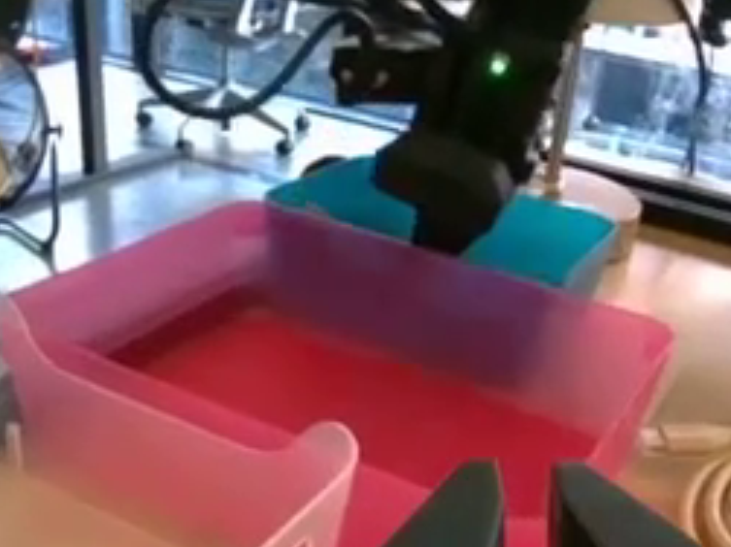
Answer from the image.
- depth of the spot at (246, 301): 55.9 centimeters
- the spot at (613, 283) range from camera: 65.6 centimeters
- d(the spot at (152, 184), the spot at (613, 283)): 280.8 centimeters
